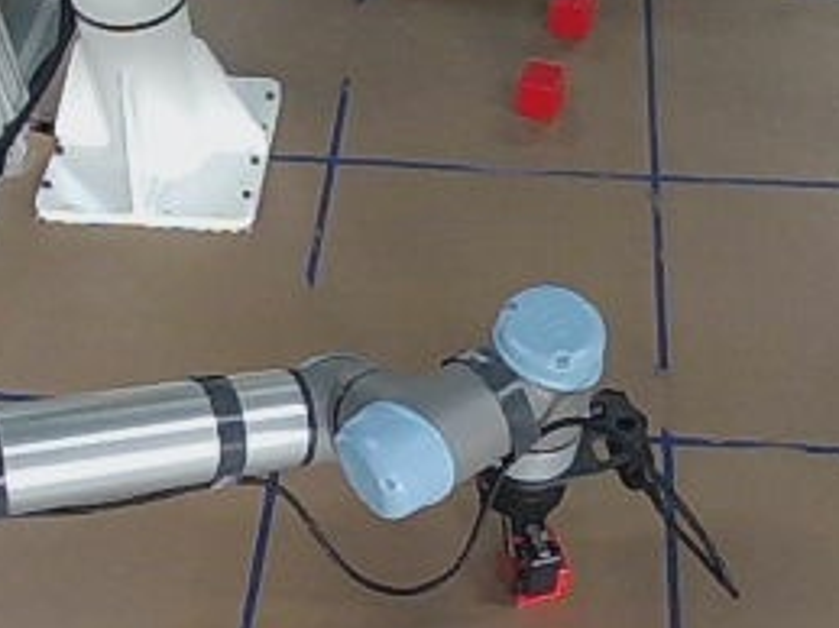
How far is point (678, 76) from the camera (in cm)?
157.5
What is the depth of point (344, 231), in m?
1.409
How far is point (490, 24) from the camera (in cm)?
164.1
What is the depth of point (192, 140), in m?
1.422
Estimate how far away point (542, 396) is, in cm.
81.0
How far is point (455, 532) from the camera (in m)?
1.171
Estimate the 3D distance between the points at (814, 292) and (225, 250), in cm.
67.8
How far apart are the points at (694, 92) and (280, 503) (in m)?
0.806
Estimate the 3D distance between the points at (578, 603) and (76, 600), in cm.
47.5
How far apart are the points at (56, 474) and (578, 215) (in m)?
0.819
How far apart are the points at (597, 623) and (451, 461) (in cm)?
39.3
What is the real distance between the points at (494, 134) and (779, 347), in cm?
46.4
